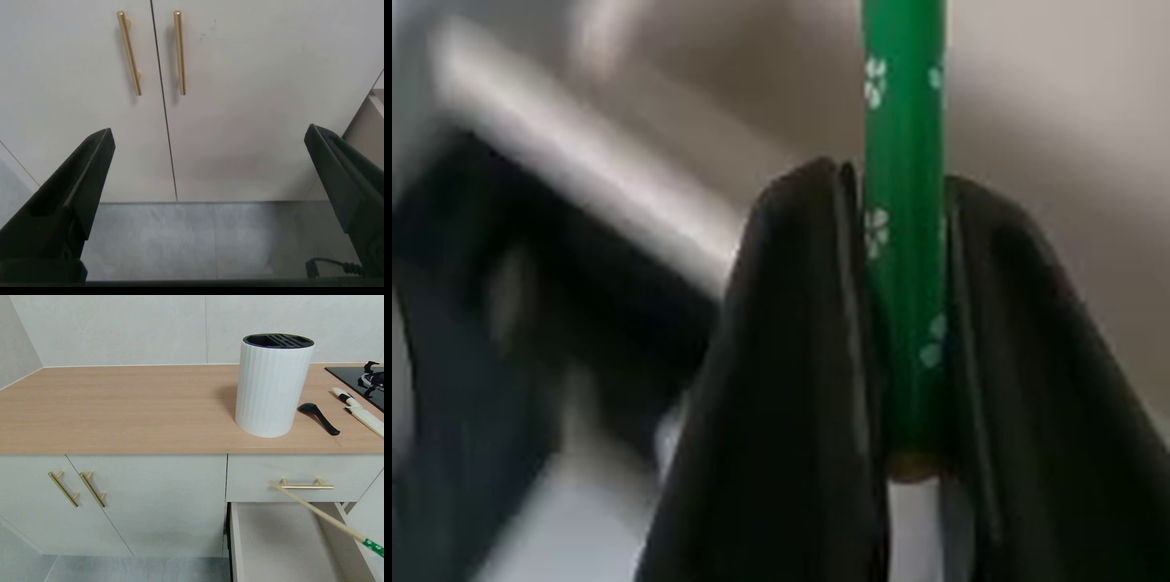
Checking: how far is the point at (636, 14) from my camera right now? In cm, please. Answer: Depth: 46.4cm.
Please tell me the depth of the point at (761, 44) as seen from the camera. In cm, please. Answer: I'd say 56.5cm.
Estimate the true distance between the point at (765, 115) and the point at (761, 44). In cm, please. Answer: Roughly 3.2cm in a straight line.
How far is the point at (1140, 14) from me, looking through this camera? In cm, please. Answer: 53.3cm.
Are the camera and the point at (1167, 357) separated by more than 100cm? (Y/N) Answer: N
Q: distance between the point at (636, 14) and the point at (1167, 357)? In cm, please. Answer: Approximately 26.6cm.
How far off is the point at (765, 115) from whoever took this picture? In cm, please. Answer: It's about 56.1cm away.
